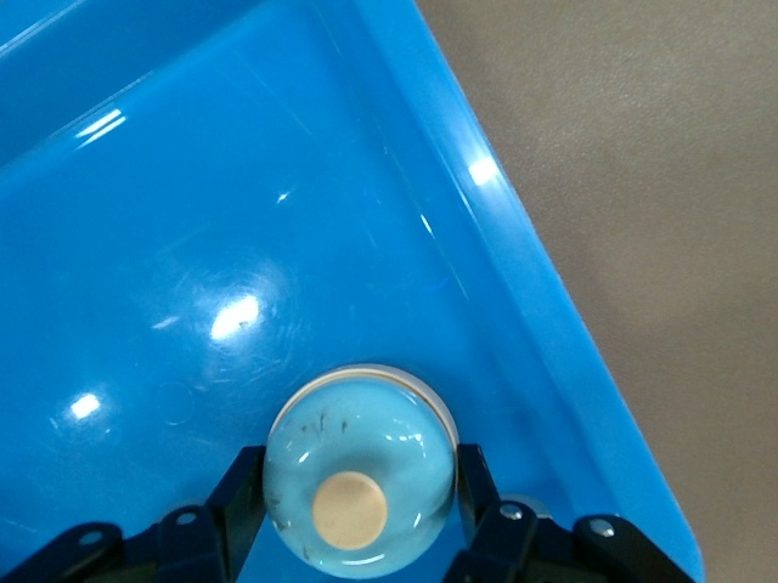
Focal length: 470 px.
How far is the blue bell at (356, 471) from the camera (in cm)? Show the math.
Physical span: about 5.3 cm
Edges: (263, 471), (456, 471)
Span in pixels = 456 - 263 = 193 px
Distance from the camera = focal length * physical span / span in pixels = 470 * 5.3 / 193 = 12.9 cm
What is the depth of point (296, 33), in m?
0.160
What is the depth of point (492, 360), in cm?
15.5
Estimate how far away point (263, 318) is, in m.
0.166
